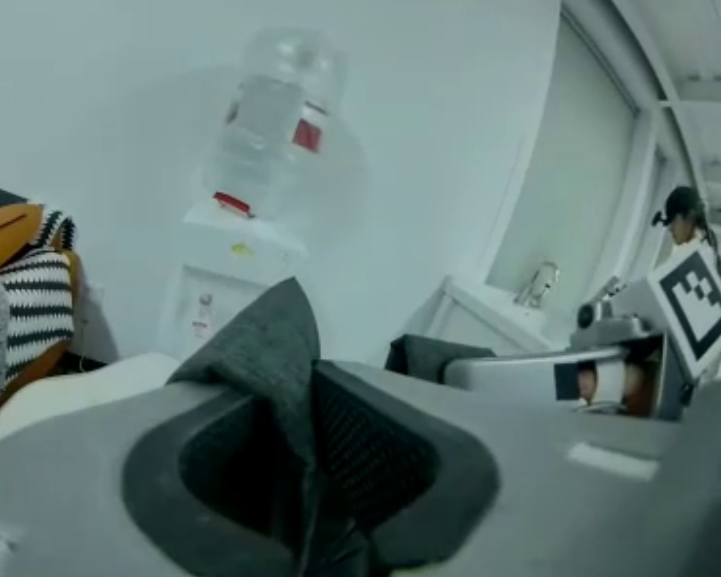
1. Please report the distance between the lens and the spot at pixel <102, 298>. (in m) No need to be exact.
0.77 meters
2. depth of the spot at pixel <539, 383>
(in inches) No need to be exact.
6 inches
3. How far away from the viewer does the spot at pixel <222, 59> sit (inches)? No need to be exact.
25 inches
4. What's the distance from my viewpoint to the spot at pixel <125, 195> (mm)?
679 millimeters
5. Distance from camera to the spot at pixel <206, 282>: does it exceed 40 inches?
No
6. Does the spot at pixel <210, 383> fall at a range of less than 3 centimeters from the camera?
No
